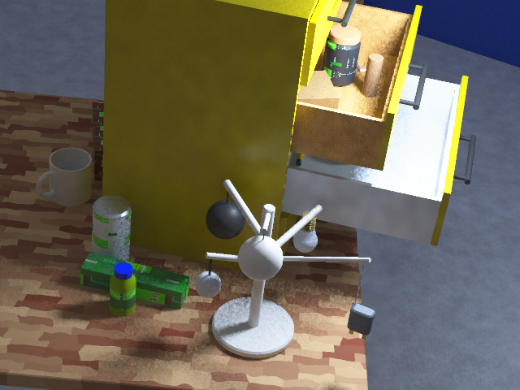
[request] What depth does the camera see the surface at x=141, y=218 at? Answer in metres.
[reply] 1.89
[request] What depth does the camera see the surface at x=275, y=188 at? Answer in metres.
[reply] 1.79
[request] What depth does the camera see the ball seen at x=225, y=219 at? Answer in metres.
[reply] 1.75
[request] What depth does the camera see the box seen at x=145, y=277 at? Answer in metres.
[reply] 1.81
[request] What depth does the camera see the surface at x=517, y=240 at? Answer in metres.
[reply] 3.63
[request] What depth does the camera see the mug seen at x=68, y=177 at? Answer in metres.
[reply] 1.97
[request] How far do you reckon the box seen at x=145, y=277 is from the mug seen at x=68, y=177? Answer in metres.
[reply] 0.29
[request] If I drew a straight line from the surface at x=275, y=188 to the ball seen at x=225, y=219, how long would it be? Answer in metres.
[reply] 0.10
